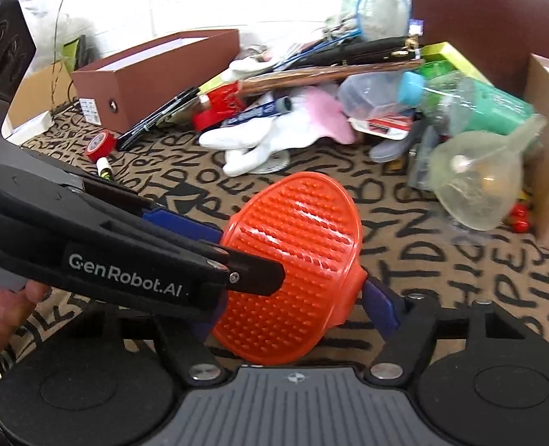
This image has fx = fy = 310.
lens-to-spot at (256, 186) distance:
29.6 centimeters
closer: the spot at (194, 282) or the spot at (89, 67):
The spot at (194, 282)
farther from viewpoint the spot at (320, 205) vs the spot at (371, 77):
The spot at (371, 77)
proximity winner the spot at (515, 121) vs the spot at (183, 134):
The spot at (515, 121)
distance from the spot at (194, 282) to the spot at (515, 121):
28.9 centimeters
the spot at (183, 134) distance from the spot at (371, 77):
25.6 centimeters
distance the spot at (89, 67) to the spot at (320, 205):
56.3 centimeters
